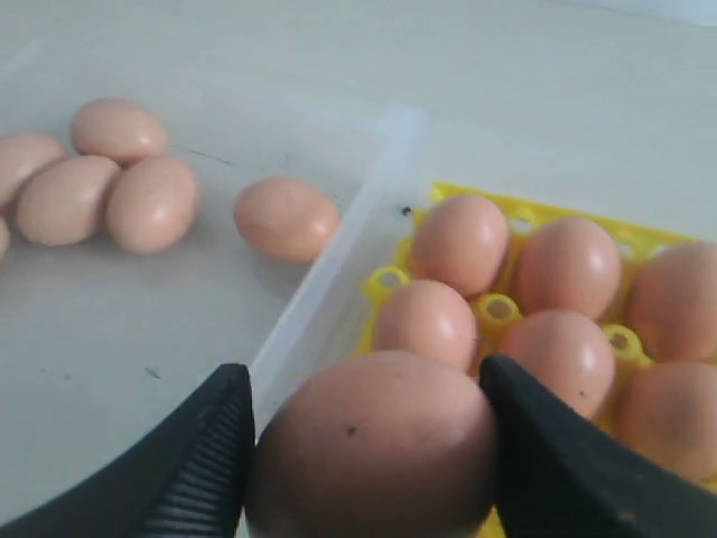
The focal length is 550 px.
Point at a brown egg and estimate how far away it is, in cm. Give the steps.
Location: (287, 219)
Edge pixels: (262, 252), (305, 183)
Size in the image = sqrt((305 - 262)**2 + (252 - 183)**2) = 81 px
Real size ~ 4.0 cm
Depth = focal length * real size / size in the image = 550 * 4.0 / 81 = 27.2 cm
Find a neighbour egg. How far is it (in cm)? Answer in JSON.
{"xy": [568, 263], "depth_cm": 22.0}
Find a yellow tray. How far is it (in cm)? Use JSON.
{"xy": [496, 311], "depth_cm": 23.6}
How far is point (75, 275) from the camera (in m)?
0.306
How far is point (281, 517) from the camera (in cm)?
6.5
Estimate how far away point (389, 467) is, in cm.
7.6
